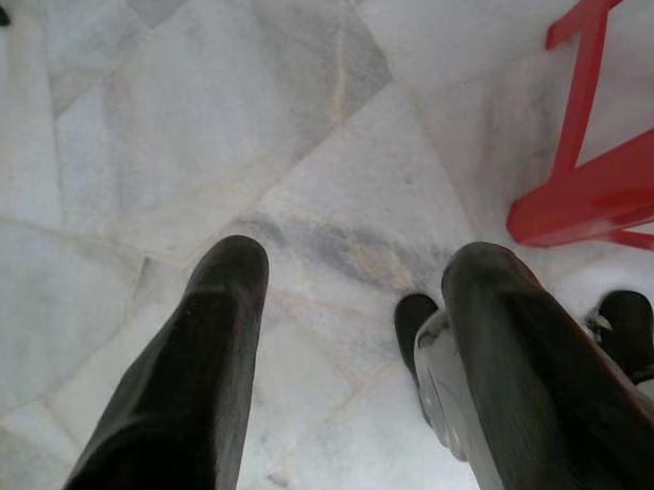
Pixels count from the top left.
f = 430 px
Q: From this vantage point, how far off is the surface at (271, 370)? Give it in meters. Digits only.
A: 0.643
Q: From this vantage point, how far off is the surface at (375, 343)? Give it in meters. Digits only.
A: 0.630
Q: From this vantage point, how far off is the surface at (358, 325)? Give it in meters. Digits only.
A: 0.634
Q: From this vantage point, how far off is the surface at (393, 81)? Give it in meters. Digits only.
A: 0.650
Q: From this vantage point, how far off is the surface at (526, 31)? Give it in meters. Digits only.
A: 0.636
Q: From this vantage point, how far off is the surface at (600, 312)? Give it in meters. Digits only.
A: 0.596
Q: Guess how far the surface at (203, 310) is from the lens. Give it in meters. Digits only.
A: 0.071
Q: I'm wondering how far the surface at (271, 370) is from the surface at (526, 31). Give it in meters. Digits only.
A: 0.631
